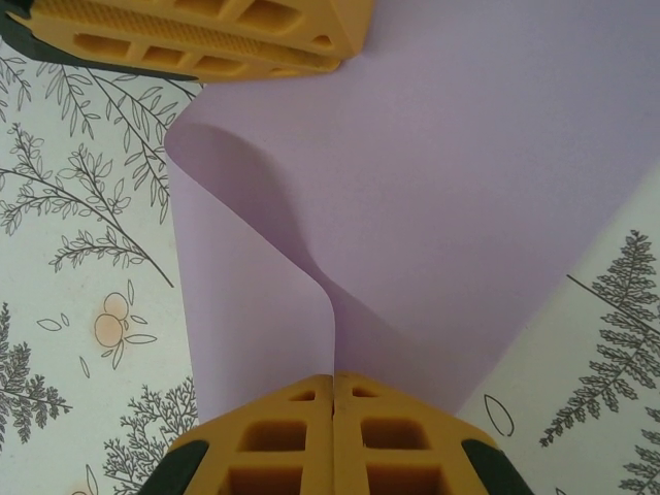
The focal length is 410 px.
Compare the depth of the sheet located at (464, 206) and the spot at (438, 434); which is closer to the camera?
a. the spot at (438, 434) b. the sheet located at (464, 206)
a. the spot at (438, 434)
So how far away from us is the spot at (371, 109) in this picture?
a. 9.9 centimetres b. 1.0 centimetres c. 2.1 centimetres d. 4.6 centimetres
a. 9.9 centimetres
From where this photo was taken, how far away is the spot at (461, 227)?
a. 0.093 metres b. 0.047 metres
a. 0.093 metres
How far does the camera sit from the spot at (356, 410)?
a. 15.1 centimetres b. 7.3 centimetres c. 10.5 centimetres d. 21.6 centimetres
b. 7.3 centimetres
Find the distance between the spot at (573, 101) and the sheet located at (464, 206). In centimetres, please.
3.2 centimetres
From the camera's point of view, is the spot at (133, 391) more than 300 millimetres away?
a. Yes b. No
b. No
